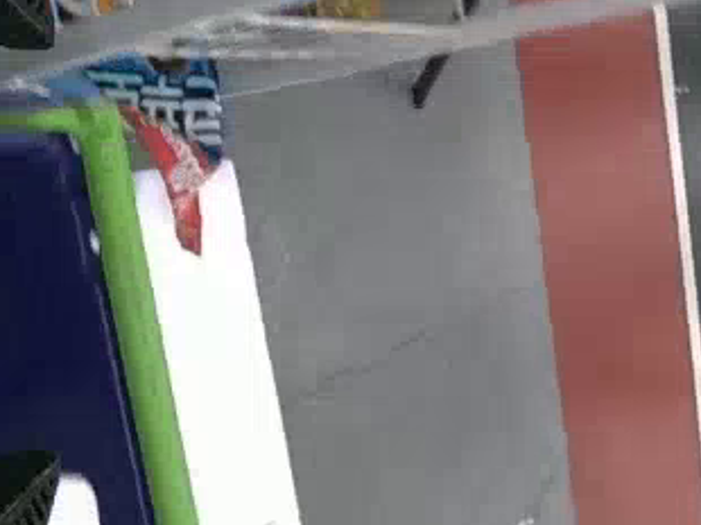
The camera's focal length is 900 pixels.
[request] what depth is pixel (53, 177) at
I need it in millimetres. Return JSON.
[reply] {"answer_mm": 295}
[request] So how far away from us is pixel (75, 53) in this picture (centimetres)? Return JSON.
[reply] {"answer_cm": 37.6}
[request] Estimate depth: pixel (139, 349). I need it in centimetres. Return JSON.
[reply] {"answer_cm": 29.7}
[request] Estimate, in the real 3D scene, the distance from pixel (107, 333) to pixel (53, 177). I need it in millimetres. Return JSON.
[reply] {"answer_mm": 54}
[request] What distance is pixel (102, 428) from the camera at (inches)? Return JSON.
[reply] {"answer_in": 12.0}
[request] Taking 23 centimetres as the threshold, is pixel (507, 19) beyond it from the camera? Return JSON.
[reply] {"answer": true}
